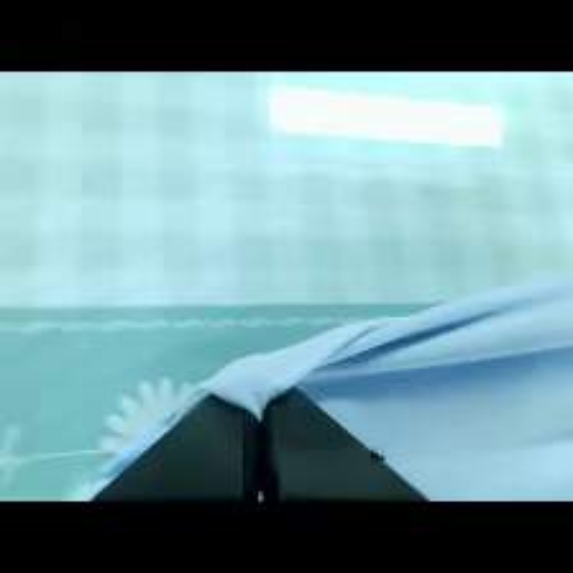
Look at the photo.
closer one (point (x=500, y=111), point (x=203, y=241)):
Point (x=203, y=241).
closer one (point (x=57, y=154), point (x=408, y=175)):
Point (x=57, y=154).
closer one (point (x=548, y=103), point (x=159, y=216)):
Point (x=159, y=216).
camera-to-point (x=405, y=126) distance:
0.750m.
